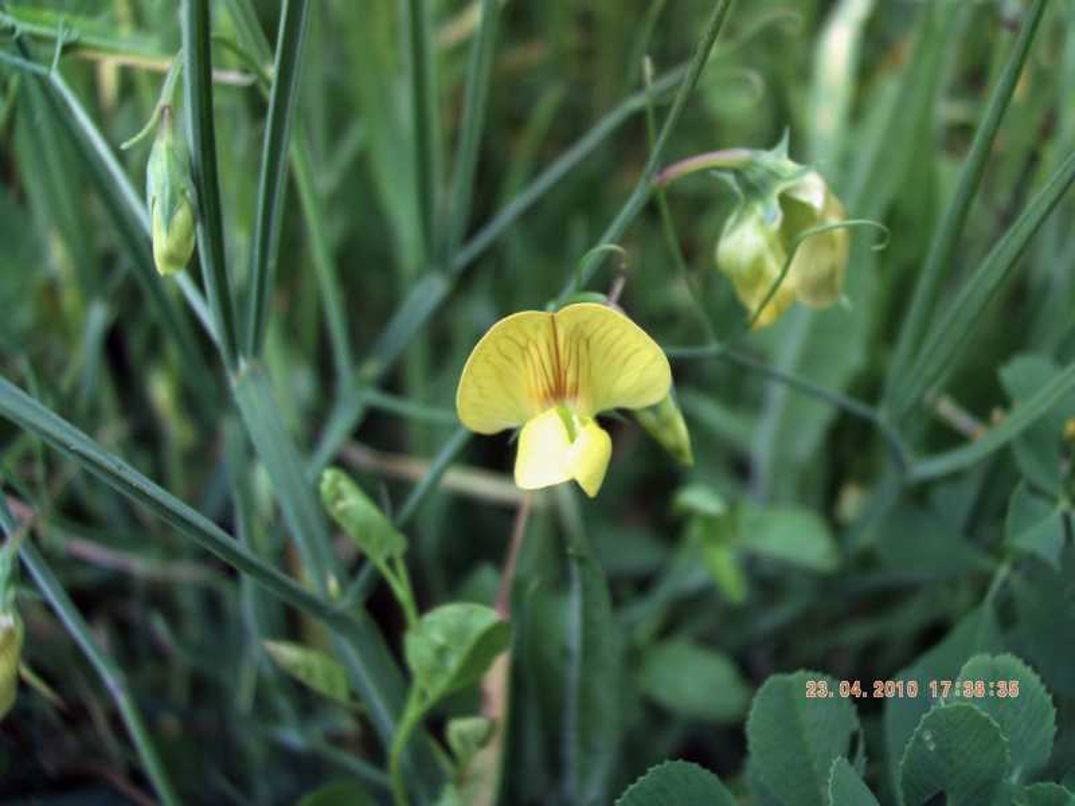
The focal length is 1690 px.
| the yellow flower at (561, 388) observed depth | 0.13m. |
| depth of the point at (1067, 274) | 0.17m. |
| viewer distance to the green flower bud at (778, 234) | 0.13m. |
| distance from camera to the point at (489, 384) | 0.12m. |
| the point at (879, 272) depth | 0.19m. |
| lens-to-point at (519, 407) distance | 0.13m. |
